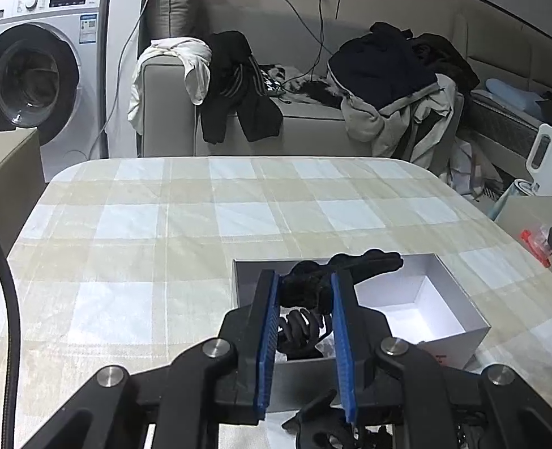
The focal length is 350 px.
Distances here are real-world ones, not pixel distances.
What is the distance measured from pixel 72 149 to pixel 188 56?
594 mm

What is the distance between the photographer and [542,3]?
6.155 feet

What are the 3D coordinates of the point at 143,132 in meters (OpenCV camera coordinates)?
(-0.441, -0.294, 1.063)

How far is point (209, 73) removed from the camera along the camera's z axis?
3.472 feet

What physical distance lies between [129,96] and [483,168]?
1733 millimetres

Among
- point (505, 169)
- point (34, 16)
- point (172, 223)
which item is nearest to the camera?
point (172, 223)

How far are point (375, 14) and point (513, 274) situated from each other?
1.880 meters

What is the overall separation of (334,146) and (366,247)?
915 millimetres

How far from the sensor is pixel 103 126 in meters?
1.222

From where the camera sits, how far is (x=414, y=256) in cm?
29.1

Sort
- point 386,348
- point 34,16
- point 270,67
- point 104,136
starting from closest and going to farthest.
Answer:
point 386,348 → point 34,16 → point 104,136 → point 270,67

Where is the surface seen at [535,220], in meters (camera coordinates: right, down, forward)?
(0.391, 0.003, 0.422)

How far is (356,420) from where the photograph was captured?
68mm

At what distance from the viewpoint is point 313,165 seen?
0.597 meters

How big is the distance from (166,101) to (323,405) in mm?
1042

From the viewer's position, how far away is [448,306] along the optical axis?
0.267 m

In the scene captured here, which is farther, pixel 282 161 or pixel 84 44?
pixel 84 44

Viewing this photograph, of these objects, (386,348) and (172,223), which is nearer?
(386,348)

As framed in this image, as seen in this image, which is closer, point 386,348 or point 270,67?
point 386,348

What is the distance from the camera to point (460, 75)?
131.9cm

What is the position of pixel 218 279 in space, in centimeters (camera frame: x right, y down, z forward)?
(-5.6, 5.4, 33.3)

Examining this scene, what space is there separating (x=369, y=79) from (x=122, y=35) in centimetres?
98.0

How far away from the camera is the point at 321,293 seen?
12.4 cm
